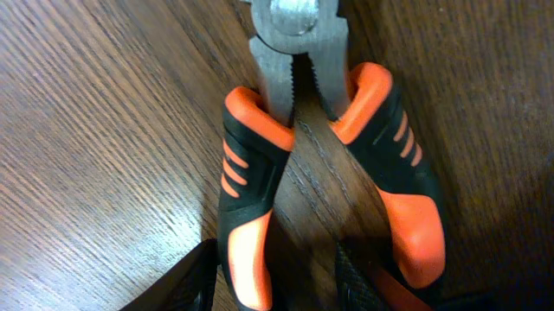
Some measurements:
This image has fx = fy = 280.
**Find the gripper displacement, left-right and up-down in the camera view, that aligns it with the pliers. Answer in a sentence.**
Adjust 0.5 centimetres right and 7.1 centimetres up.

